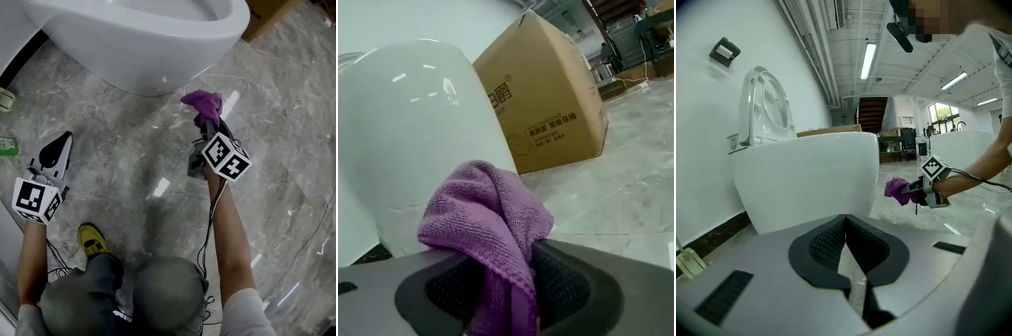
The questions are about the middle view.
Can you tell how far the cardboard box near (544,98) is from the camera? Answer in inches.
23.8 in
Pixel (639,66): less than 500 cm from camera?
yes
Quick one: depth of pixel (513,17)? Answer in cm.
217.1 cm
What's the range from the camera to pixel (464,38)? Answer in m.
1.285 m
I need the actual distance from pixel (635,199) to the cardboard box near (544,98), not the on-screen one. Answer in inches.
19.3 in
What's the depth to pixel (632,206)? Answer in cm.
28.7 cm
